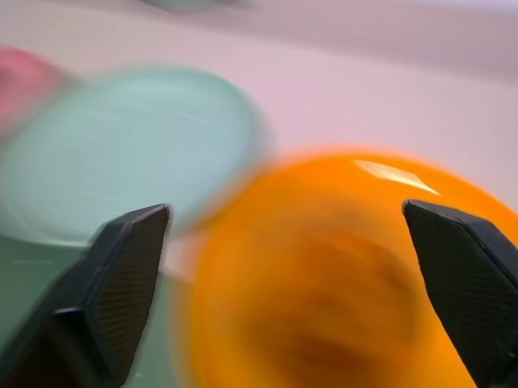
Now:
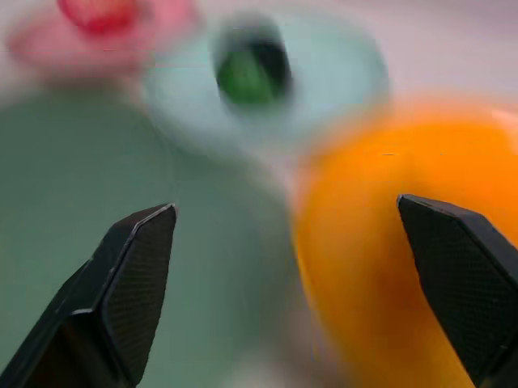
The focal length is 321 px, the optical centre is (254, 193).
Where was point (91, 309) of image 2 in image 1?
on the gripper
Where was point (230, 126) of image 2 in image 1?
[104, 184]
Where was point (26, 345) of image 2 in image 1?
on the gripper
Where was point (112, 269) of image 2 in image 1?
on the gripper
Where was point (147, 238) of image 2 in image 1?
on the gripper
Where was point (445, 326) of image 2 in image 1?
on the gripper
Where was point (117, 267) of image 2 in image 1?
on the gripper
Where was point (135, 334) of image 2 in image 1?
on the gripper
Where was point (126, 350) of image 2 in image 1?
on the gripper
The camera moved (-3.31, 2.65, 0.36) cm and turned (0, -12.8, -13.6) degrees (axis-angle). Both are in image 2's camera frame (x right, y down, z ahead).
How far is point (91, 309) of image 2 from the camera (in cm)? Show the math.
Match in image 1: it moves with the camera, so can't triangulate
Depth ≈ 5.5 cm
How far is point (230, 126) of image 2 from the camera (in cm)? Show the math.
Match in image 1: (104, 184)
Lens distortion: small
Corrected for the turn = (104, 184) rotated by (0, 12.8, 13.6) degrees = (189, 160)
Disparity in x = 189 − 230 = -41 px
Pixels from centre = 189 − 254 = -65 px
Depth = (focal length × move right − pixels from centre × move ahead) ÷ disparity = (321 × (-3.31) − (-65) × 0.36) ÷ (-41) = (-1062.51 − (-23.4)) ÷ (-41) = -1039.11 ÷ (-41) = 25.3 cm
